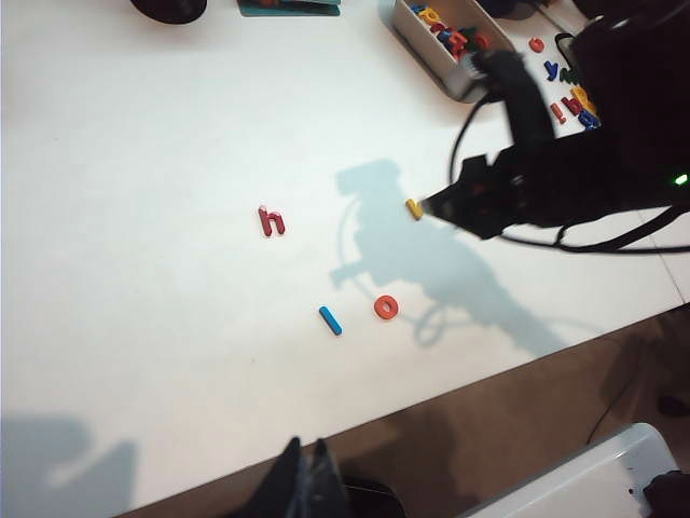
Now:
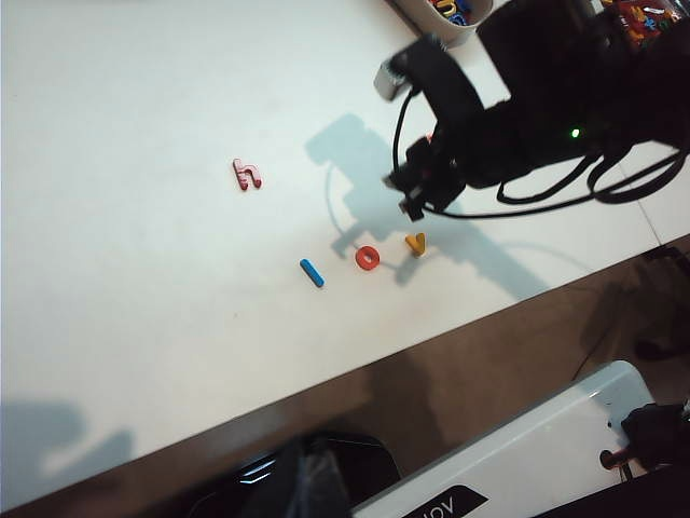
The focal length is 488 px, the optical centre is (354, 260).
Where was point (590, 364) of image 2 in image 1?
[611, 418]
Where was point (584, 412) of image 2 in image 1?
[606, 476]
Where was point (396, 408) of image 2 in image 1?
[408, 456]
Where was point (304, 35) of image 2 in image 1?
[332, 88]
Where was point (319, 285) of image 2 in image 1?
[337, 333]
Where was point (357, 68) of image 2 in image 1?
[382, 120]
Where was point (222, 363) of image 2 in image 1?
[238, 410]
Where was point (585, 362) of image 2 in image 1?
[606, 414]
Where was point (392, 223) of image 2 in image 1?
[412, 273]
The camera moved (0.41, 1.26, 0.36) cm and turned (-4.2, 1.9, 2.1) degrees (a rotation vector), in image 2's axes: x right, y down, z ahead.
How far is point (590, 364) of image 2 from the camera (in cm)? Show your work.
Match in image 1: (611, 418)
Lens distortion: small
Without the rotation = (611, 418) rotated by (4.2, -1.9, -2.1) degrees = (591, 368)
Shift in y = 368 - 364 = 4 px, too small to triangulate
Estimated depth ~ 145.9 cm
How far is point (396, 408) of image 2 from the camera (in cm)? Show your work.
Match in image 1: (408, 456)
Lens distortion: small
Without the rotation = (408, 456) rotated by (4.2, -1.9, -2.1) degrees = (397, 413)
Shift in y = 413 - 408 = 5 px, too small to triangulate
Estimated depth ~ 120.9 cm
